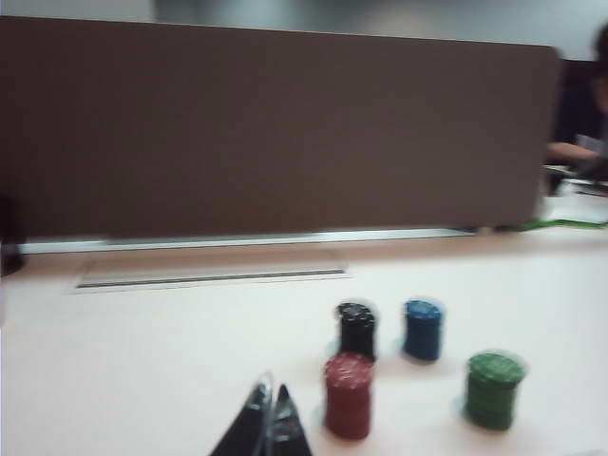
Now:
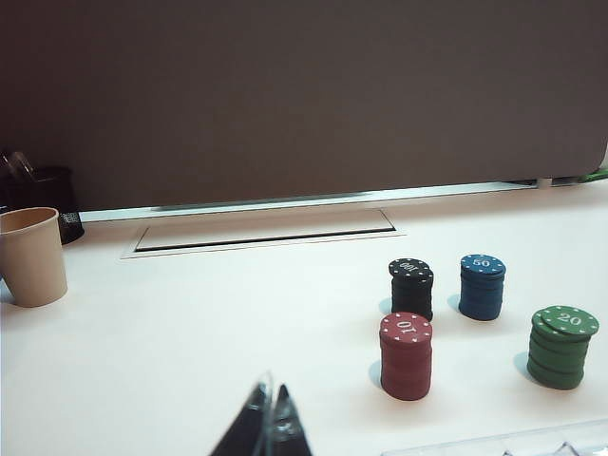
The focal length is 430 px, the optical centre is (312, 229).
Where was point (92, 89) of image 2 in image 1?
[45, 120]
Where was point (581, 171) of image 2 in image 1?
[516, 220]
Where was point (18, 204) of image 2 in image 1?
out of view
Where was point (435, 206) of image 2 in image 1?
[384, 249]
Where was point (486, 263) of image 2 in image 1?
[424, 310]
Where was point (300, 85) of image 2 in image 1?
[258, 129]
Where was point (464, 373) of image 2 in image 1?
[403, 417]
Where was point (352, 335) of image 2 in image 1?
[298, 378]
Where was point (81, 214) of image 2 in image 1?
[21, 245]
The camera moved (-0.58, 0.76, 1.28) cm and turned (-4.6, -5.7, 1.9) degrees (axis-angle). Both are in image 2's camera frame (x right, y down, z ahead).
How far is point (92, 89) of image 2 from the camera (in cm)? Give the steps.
Same point in image 1: (45, 120)
Lens distortion: small
Corrected for the turn = (45, 120) rotated by (4.6, 5.7, -1.9) degrees = (92, 98)
Parallax in y = 98 - 89 = 9 px, too small to triangulate
Estimated depth ≈ 61.9 cm
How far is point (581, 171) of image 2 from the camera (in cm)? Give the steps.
Same point in image 1: (516, 220)
Lens distortion: small
Corrected for the turn = (516, 220) rotated by (4.6, 5.7, -1.9) degrees = (572, 176)
Parallax in x = 572 - 581 = -9 px, too small to triangulate
Estimated depth ≈ 77.5 cm
